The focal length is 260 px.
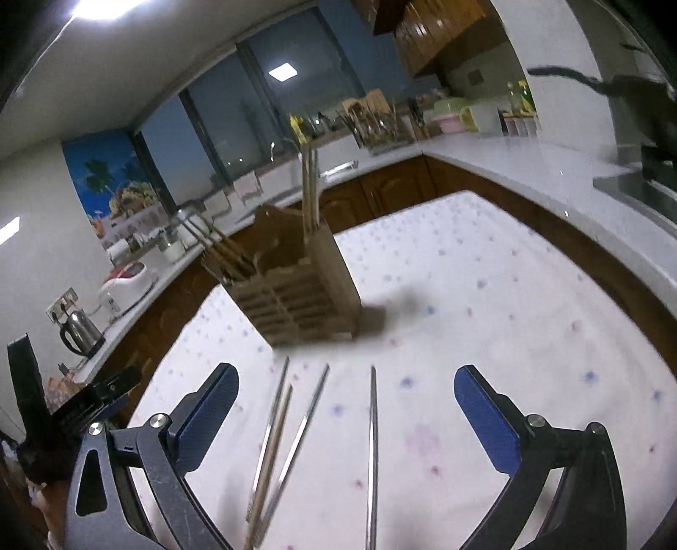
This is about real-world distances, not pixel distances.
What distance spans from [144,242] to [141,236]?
61 millimetres

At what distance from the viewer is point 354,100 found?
137.4cm

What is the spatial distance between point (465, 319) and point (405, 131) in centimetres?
161.5

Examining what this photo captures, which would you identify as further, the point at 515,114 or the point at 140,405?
the point at 515,114

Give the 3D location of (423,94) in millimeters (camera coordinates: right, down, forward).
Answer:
(570, -1403, 1421)

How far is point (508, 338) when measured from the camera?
0.715ft

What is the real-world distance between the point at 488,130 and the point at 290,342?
43.37 inches

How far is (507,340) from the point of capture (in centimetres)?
21.7

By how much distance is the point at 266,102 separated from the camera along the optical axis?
1.59 meters

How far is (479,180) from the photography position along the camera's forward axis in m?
0.60

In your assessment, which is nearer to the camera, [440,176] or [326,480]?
[326,480]

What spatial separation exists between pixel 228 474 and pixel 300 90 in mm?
2179

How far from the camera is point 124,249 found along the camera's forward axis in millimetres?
1368

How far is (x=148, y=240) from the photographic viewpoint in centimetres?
161.8

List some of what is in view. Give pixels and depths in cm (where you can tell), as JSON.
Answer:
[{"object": "wooden slatted utensil holder", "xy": [296, 288], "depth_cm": 30.0}, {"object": "white counter", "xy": [528, 166], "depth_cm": 42.8}, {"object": "kettle", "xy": [80, 330]}]

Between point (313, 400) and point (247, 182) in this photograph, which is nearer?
point (313, 400)

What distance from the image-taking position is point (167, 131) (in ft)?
5.44

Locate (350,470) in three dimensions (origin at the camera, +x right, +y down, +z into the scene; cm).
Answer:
(0.5, 15.3, 18.4)
